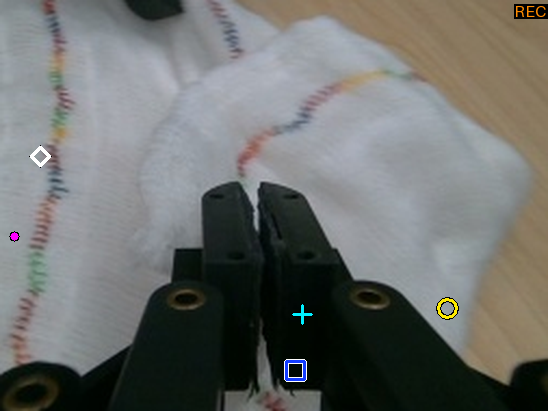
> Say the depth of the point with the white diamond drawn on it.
About 15.1cm.
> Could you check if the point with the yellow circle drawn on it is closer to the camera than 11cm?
Nope.
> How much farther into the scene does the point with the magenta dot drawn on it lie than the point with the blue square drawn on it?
Depth difference is 5.6cm.
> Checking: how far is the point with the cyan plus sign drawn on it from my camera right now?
It's 7.9cm away.
